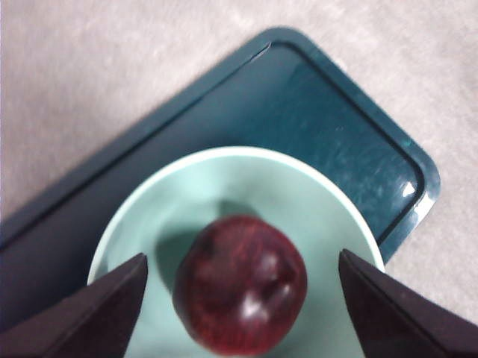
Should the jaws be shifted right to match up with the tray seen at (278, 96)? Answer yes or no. Yes
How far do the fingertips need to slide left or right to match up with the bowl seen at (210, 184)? 18 millimetres left
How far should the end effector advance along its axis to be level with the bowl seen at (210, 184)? ~55 millimetres
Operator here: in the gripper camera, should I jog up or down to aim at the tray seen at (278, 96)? Up
